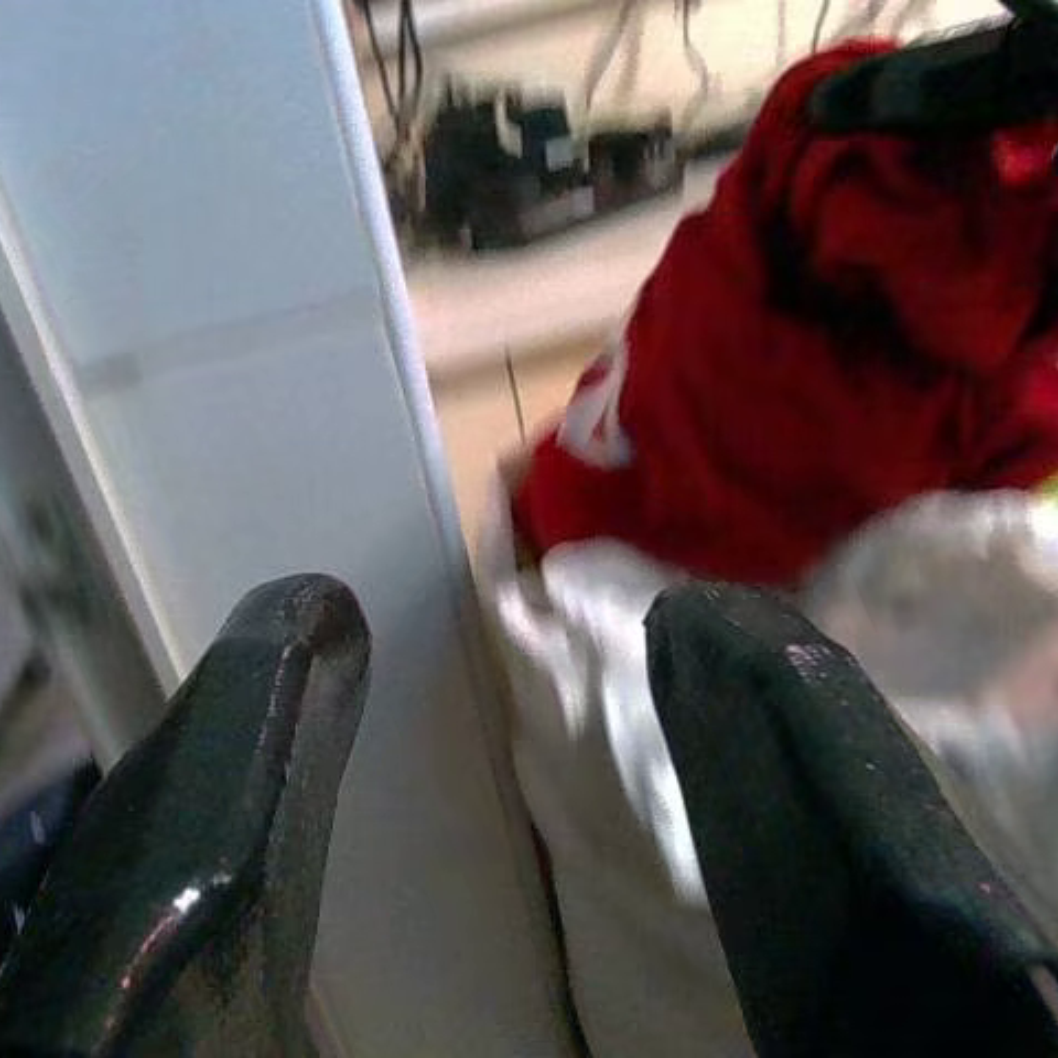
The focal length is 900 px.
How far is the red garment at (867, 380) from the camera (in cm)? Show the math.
Real size ≈ 16.4 cm
Edges: (665, 250), (1030, 485)
Apparent size = √((1030 - 665)² + (485 - 250)²) = 434 px
Depth = focal length · real size / apparent size = 900 · 16.4 / 434 = 34.0 cm
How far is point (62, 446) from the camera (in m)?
0.326
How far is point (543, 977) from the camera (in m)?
0.473
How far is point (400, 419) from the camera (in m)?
0.353
